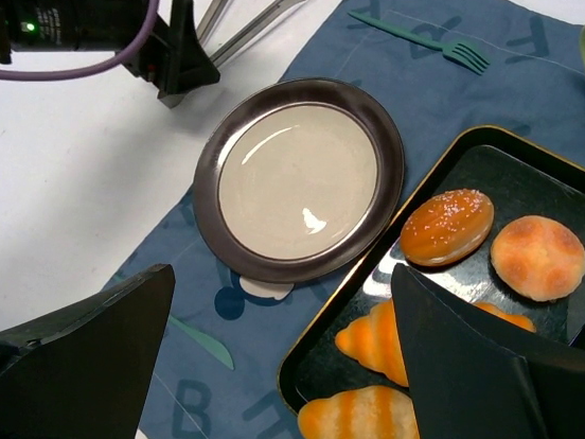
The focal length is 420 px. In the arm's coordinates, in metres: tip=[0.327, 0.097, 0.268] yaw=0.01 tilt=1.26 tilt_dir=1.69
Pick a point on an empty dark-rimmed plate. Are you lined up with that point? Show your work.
Empty dark-rimmed plate: pixel (299, 174)
Where the gripper would land if lowered straight down: (373, 335)
Gap right in the image: about -0.073 m
Gap up in the image: about 0.169 m
Image right, in the arm's axes = (cos(yaw), sin(yaw)) = (cos(0.01), sin(0.01)) = (1.000, 0.010)
Image up, in the arm's axes = (-sin(yaw), cos(yaw)) = (-0.010, 1.000)
Move = gap right * image right + gap up * image up = -0.073 * (1.000, 0.010) + 0.169 * (-0.010, 1.000) = (-0.075, 0.168) m
Target = tip + move = (0.327, 0.097) + (-0.075, 0.168) = (0.252, 0.265) m
Length of the move = sqrt((-0.075)^2 + 0.168^2) = 0.184 m
Lined up (within 0.02 m)? 0.184 >= 0.02, so no
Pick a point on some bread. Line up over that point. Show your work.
Bread: pixel (446, 226)
Where the gripper would land if lowered straight down: (373, 335)
Gap right in the image: about 0.065 m
Gap up in the image: about 0.083 m
Image right, in the arm's axes = (cos(yaw), sin(yaw)) = (cos(0.01), sin(0.01)) = (1.000, 0.010)
Image up, in the arm's axes = (-sin(yaw), cos(yaw)) = (-0.010, 1.000)
Move = gap right * image right + gap up * image up = 0.065 * (1.000, 0.010) + 0.083 * (-0.010, 1.000) = (0.064, 0.084) m
Target = tip + move = (0.327, 0.097) + (0.064, 0.084) = (0.391, 0.181) m
Length of the move = sqrt(0.064^2 + 0.084^2) = 0.106 m
Lined up before the move (within 0.02 m)? 0.106 >= 0.02, so no
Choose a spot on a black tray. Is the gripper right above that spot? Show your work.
Black tray: pixel (553, 174)
Where the gripper would land if lowered straight down: (373, 335)
Gap right in the image: about 0.162 m
Gap up in the image: about 0.137 m
Image right, in the arm's axes = (cos(yaw), sin(yaw)) = (cos(0.01), sin(0.01)) = (1.000, 0.010)
Image up, in the arm's axes = (-sin(yaw), cos(yaw)) = (-0.010, 1.000)
Move = gap right * image right + gap up * image up = 0.162 * (1.000, 0.010) + 0.137 * (-0.010, 1.000) = (0.161, 0.139) m
Target = tip + move = (0.327, 0.097) + (0.161, 0.139) = (0.488, 0.236) m
Length of the move = sqrt(0.161^2 + 0.139^2) = 0.213 m
Lined up (within 0.02 m)? 0.213 >= 0.02, so no
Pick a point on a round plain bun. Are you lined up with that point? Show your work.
Round plain bun: pixel (537, 257)
Where the gripper would land if lowered straight down: (373, 335)
Gap right in the image: about 0.130 m
Gap up in the image: about 0.054 m
Image right, in the arm's axes = (cos(yaw), sin(yaw)) = (cos(0.01), sin(0.01)) = (1.000, 0.010)
Image up, in the arm's axes = (-sin(yaw), cos(yaw)) = (-0.010, 1.000)
Move = gap right * image right + gap up * image up = 0.130 * (1.000, 0.010) + 0.054 * (-0.010, 1.000) = (0.129, 0.055) m
Target = tip + move = (0.327, 0.097) + (0.129, 0.055) = (0.456, 0.152) m
Length of the move = sqrt(0.129^2 + 0.055^2) = 0.140 m
Lined up (within 0.02 m)? 0.140 >= 0.02, so no
